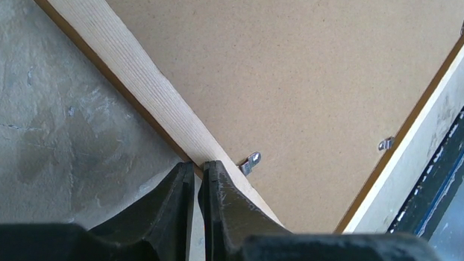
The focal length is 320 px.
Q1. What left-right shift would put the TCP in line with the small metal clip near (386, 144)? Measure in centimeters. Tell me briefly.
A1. Around 15.4 centimeters to the right.

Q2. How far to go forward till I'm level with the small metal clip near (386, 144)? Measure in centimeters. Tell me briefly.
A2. Roughly 8.4 centimeters ahead of the tips.

